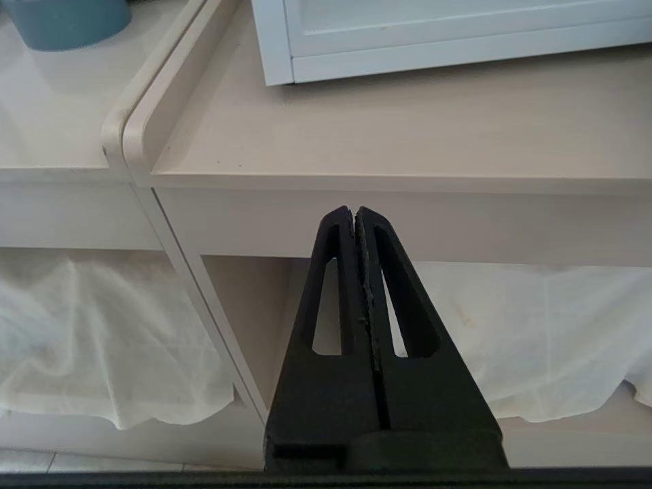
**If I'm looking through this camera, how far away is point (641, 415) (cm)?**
About 66.0 cm.

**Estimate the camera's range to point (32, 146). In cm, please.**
Its depth is about 33.8 cm.

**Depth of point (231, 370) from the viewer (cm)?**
Somewhere near 58.6 cm.

